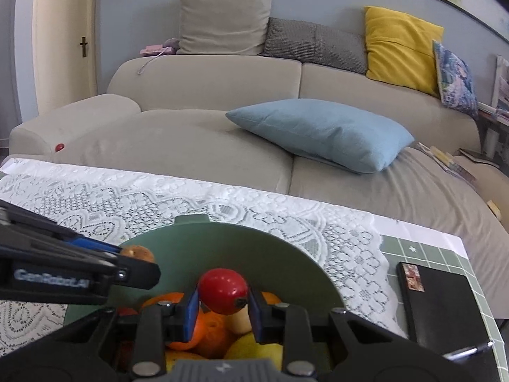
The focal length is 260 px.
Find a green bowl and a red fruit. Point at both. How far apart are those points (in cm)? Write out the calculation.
Green bowl: pixel (191, 246), depth ≈ 24.5 cm
Red fruit: pixel (223, 289), depth ≈ 14.0 cm
Difference in the image plane ≈ 3.4 cm
Depth difference = 24.5 − 14.0 = 10.5 cm
Total distance = √(difference in the image plane² + depth difference²) = √(3.4² + 10.5²) = 11.0 cm
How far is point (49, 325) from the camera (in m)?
0.225
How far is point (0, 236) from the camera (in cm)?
7.0
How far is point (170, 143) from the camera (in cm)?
65.9
